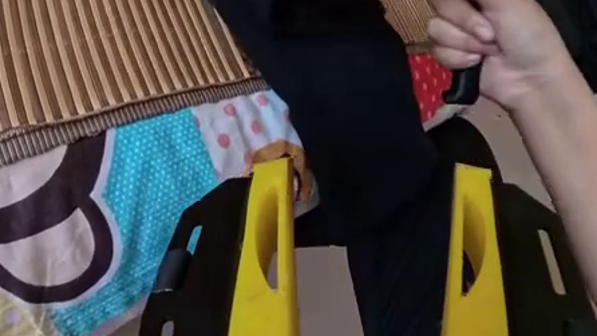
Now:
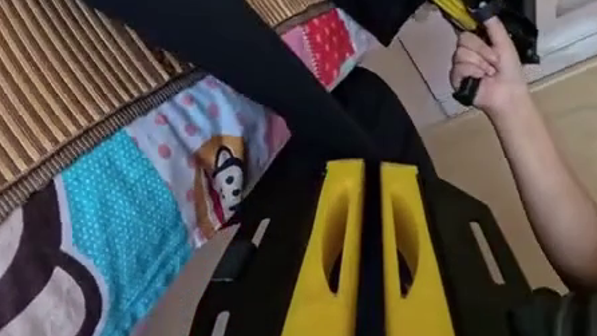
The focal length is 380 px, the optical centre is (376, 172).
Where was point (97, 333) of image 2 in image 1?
[98, 286]
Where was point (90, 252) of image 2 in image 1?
[116, 208]
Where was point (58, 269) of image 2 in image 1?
[79, 212]
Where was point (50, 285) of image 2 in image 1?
[66, 223]
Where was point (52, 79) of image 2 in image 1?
[134, 46]
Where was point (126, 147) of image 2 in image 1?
[186, 125]
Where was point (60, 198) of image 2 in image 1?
[107, 150]
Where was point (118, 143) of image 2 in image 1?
[179, 119]
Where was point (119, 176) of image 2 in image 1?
[170, 148]
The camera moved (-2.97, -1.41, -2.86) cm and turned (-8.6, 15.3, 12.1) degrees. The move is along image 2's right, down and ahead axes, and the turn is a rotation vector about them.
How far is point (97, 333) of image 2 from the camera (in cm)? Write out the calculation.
Match in image 1: (98, 286)
Lens distortion: too large to triangulate
Depth: about 18.5 cm
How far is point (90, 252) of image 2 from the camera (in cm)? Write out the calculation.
Match in image 1: (116, 208)
Lens distortion: too large to triangulate
Depth: about 18.5 cm
